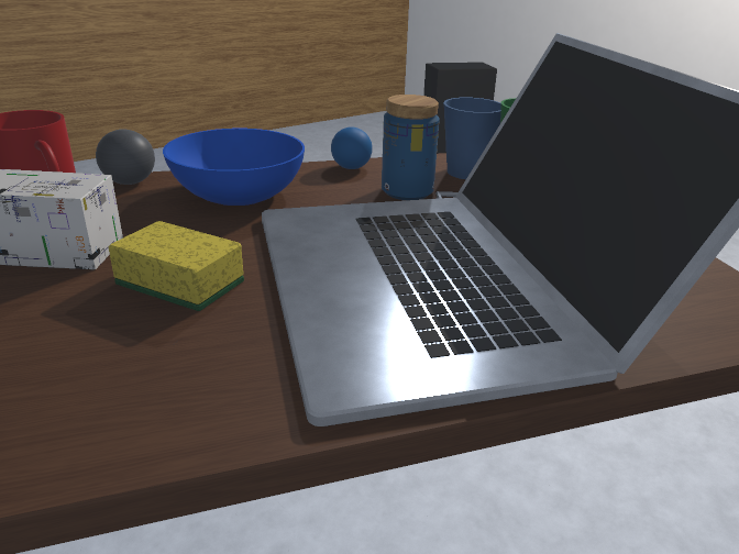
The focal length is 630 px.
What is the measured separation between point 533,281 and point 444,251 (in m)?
0.10

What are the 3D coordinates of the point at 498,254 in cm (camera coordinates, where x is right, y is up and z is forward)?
(13.0, 2.3, 63.1)

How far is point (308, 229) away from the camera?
0.67 meters

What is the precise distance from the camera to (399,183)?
76.6 centimetres

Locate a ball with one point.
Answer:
[125,156]

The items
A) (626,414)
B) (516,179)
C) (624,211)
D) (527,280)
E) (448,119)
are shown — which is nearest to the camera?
(626,414)

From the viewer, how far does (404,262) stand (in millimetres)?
609

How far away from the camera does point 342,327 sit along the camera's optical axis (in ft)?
1.67

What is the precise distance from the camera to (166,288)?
553 millimetres

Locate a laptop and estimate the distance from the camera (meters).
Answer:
(530, 242), 0.608 meters

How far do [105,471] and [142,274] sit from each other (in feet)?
0.69

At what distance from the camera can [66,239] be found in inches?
23.36

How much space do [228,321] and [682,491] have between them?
4.550 feet

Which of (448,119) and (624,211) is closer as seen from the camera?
(624,211)

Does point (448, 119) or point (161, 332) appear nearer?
point (161, 332)

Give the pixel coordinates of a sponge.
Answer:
(177, 264)

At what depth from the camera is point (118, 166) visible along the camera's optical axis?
2.496 ft

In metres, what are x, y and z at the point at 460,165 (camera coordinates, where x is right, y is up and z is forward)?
(0.122, 0.150, 0.844)

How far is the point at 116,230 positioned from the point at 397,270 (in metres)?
0.29

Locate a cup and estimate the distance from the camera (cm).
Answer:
[469,132], 81.3 cm

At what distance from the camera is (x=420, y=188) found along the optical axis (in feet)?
2.53
